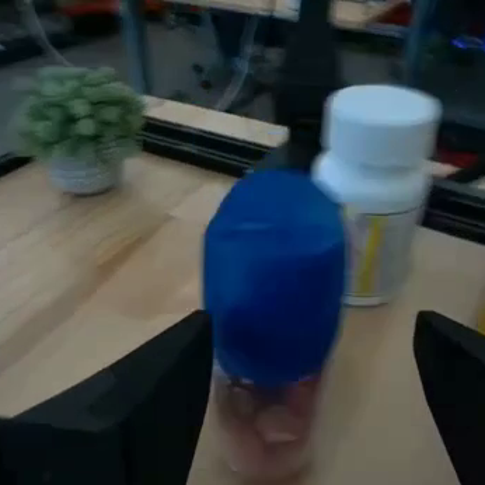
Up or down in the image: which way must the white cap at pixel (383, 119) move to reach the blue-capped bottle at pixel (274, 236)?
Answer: down
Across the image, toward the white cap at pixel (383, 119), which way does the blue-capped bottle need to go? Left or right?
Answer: right
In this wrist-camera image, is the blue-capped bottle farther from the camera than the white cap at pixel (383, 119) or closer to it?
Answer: closer
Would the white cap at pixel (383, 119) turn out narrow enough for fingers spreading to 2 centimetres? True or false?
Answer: false
